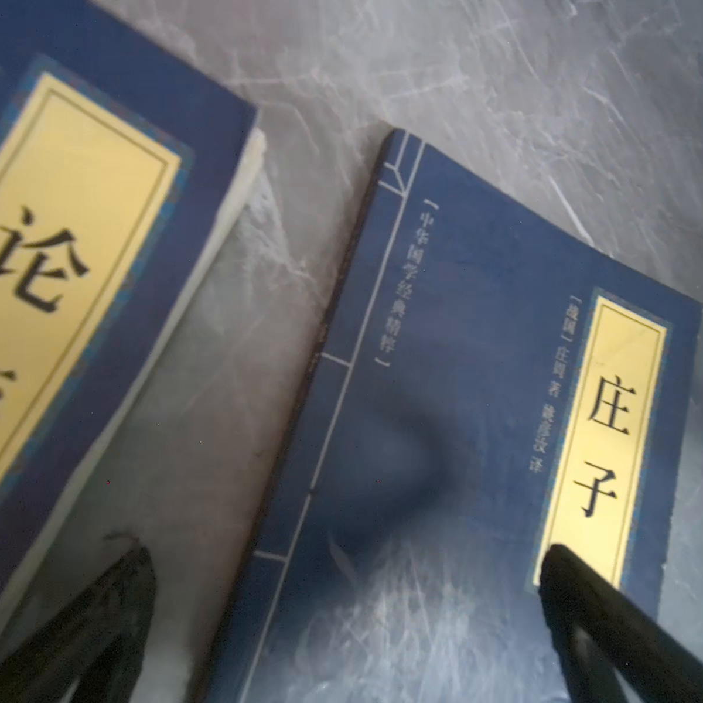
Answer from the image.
| L/R of the navy yellow-labelled book seen at (487, 433) w.r.t. gripper | right |
| required vertical TCP shift to the navy yellow-labelled book seen at (487, 433), wrist frame (cm) | up 0.9 |
| forward distance from the fingertips along the approach axis to the navy yellow-labelled book seen at (487, 433) (cm) | 3.7 |
